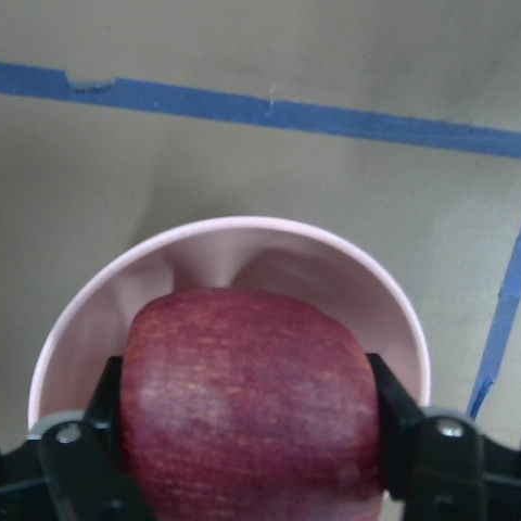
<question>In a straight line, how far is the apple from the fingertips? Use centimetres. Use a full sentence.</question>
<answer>From the fingertips, the distance to the apple comes to 3.7 cm.</answer>
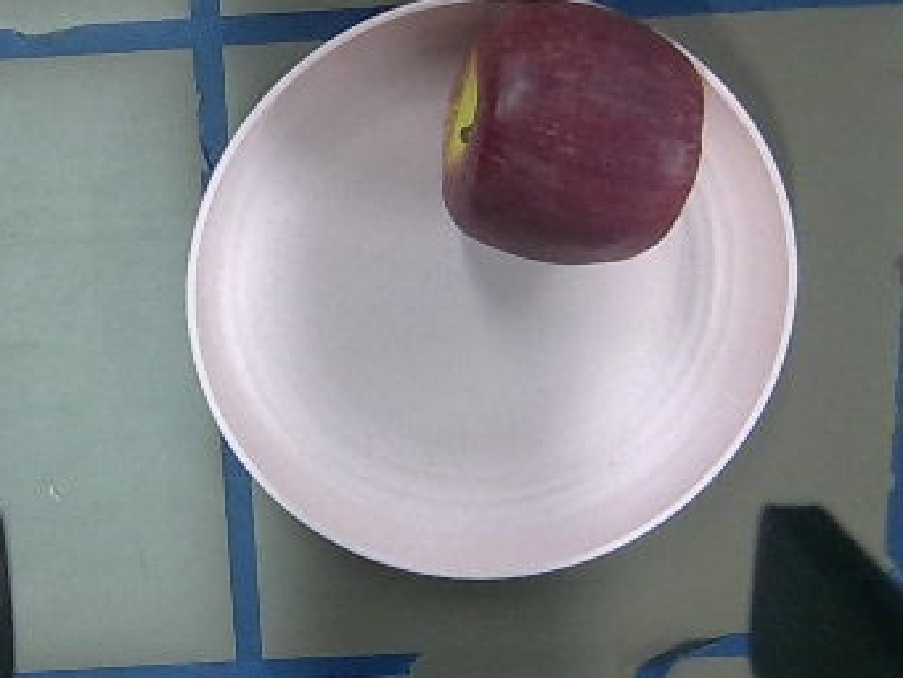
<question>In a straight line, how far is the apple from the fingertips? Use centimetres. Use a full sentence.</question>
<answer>From the fingertips, the distance to the apple comes to 20.4 cm.</answer>
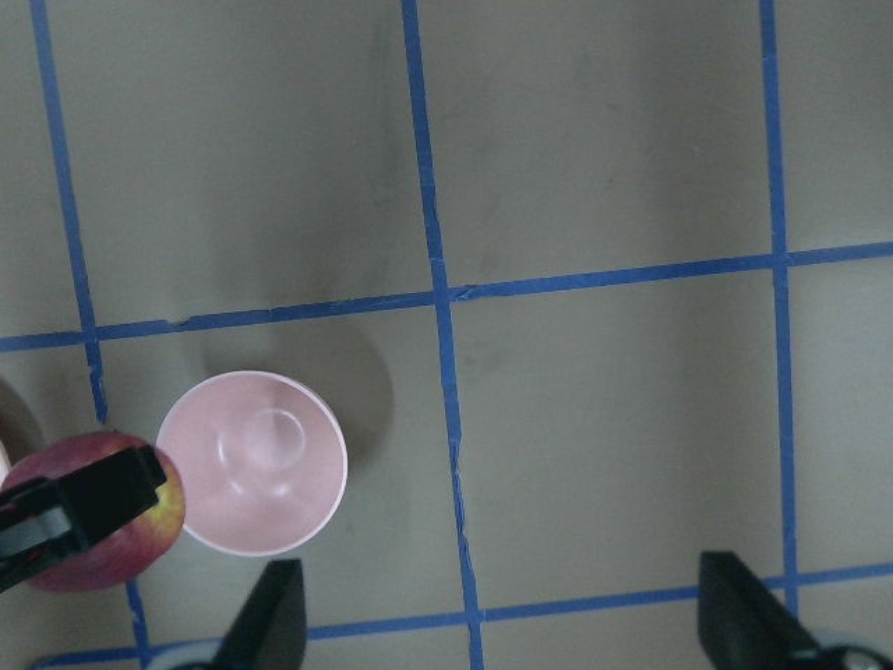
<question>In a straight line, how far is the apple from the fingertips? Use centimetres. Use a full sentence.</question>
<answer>From the fingertips, the distance to the apple comes to 23.8 cm.</answer>
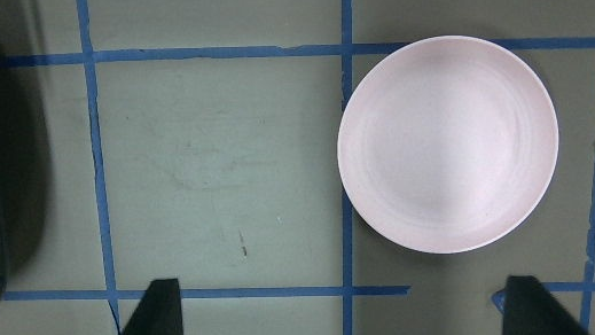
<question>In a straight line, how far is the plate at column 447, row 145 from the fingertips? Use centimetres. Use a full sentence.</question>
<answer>From the fingertips, the distance to the plate comes to 37.0 cm.</answer>
